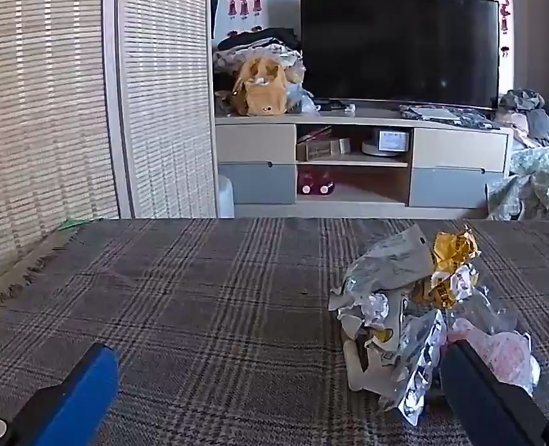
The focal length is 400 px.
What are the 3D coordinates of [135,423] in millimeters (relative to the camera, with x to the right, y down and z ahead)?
(-117, 166, 286)

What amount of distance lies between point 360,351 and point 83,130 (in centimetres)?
68.4

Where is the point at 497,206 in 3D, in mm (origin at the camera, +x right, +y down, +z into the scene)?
(1012, -79, 1604)

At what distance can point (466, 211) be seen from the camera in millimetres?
1675

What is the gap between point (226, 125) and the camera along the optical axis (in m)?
1.655

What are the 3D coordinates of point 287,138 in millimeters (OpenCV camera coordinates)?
(54, -360, 1667)

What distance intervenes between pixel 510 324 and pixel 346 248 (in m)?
0.278

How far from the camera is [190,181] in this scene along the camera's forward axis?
1.148 metres

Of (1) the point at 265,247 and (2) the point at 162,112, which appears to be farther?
(2) the point at 162,112

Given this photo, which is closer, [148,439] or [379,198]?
[148,439]

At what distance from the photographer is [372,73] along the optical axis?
1866 mm

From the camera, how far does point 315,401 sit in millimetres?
311

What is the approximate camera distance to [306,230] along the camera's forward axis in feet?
2.192

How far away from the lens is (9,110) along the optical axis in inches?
23.72

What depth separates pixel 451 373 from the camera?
0.100 meters

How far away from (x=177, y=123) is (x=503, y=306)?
35.47 inches

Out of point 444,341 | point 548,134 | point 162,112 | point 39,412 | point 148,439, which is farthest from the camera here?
point 548,134

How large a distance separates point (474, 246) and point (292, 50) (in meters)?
1.700

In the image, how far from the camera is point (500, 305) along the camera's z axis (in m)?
0.426

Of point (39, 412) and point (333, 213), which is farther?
point (333, 213)

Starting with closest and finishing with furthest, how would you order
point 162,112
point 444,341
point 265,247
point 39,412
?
1. point 39,412
2. point 444,341
3. point 265,247
4. point 162,112

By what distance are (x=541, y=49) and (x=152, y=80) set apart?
2172 mm

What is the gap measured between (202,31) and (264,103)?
579 millimetres
